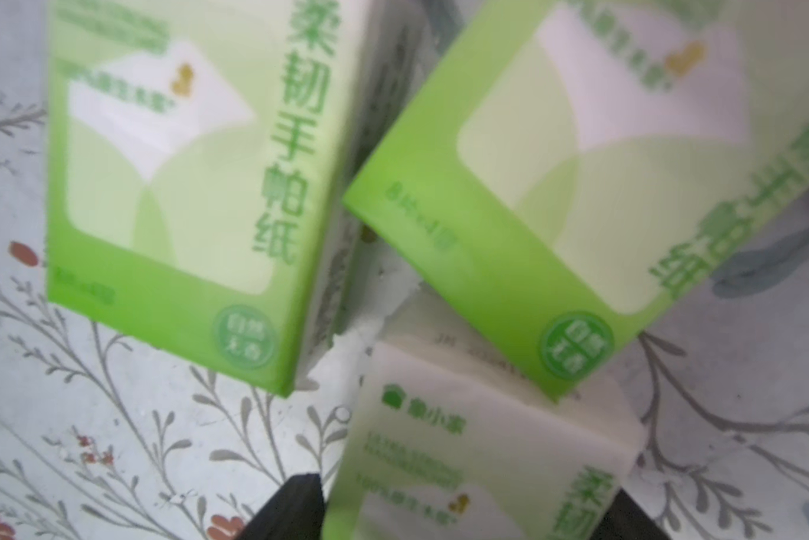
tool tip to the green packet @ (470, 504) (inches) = 0.8
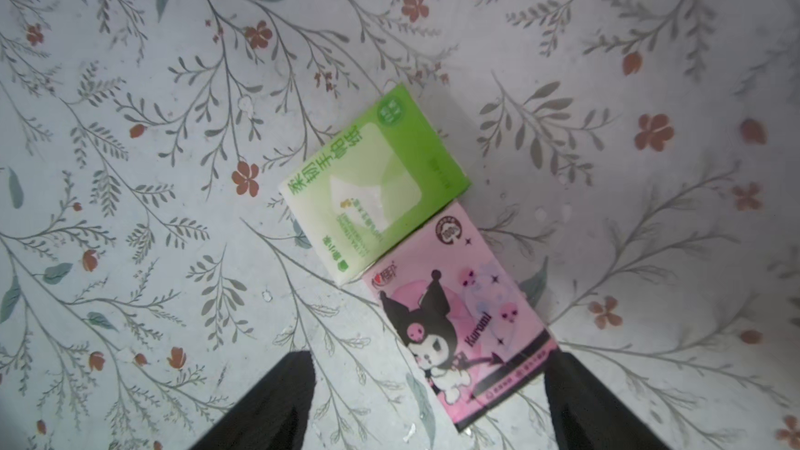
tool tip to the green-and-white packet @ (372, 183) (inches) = 2.8
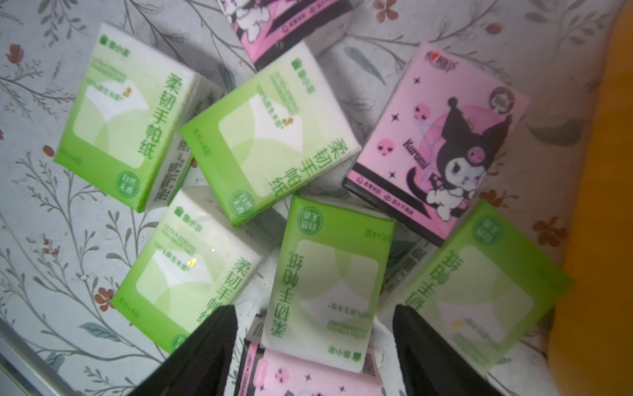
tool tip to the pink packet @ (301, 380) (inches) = 1.6
